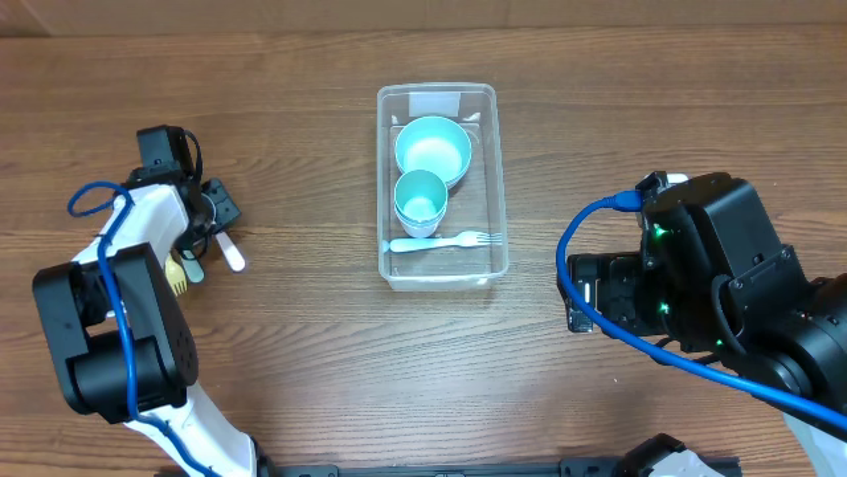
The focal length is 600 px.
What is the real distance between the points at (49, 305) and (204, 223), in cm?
34.0
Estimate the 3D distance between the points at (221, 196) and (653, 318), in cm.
62.0
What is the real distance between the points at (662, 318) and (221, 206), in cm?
62.7
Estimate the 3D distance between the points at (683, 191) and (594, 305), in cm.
14.2
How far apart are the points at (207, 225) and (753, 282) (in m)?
0.675
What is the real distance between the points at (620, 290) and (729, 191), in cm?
14.5
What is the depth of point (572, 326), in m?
0.509
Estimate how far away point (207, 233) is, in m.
0.854
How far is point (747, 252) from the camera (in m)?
0.362
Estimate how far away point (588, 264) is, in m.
0.499
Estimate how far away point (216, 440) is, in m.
0.601
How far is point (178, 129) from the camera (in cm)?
76.8
